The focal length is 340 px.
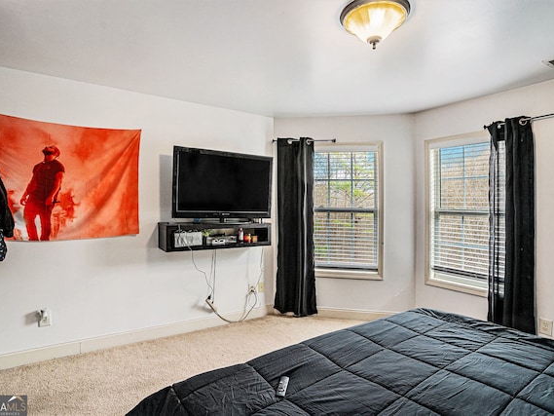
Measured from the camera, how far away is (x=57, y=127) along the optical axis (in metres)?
2.83

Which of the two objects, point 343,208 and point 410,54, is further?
point 343,208

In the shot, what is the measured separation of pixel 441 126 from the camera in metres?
3.69

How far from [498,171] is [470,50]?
4.29 ft

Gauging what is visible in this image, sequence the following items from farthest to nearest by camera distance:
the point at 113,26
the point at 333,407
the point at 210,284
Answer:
1. the point at 210,284
2. the point at 113,26
3. the point at 333,407

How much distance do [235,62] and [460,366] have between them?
7.68 feet

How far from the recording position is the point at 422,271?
12.7ft

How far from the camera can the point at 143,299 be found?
10.7 ft

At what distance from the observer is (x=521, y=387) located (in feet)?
4.37

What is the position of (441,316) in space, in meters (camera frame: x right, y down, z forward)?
(1.04, 0.69, 2.17)

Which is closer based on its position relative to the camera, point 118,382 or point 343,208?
point 118,382

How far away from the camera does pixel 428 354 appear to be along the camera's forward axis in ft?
5.29

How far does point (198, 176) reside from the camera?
3.29 metres

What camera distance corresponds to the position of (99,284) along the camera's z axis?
9.96 feet

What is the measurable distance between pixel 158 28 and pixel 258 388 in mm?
2035

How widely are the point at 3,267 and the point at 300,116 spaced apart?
3.17 metres

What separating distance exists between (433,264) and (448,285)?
279 millimetres

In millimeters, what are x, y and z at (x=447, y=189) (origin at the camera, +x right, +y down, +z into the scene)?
(1841, -200, 3700)

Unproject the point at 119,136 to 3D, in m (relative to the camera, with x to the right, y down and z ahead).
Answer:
(-1.43, -0.65, 3.10)

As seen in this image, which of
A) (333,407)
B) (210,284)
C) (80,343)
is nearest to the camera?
(333,407)

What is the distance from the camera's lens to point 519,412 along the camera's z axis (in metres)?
1.18

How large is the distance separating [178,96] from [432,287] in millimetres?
3358

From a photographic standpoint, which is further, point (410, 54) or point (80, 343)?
point (80, 343)
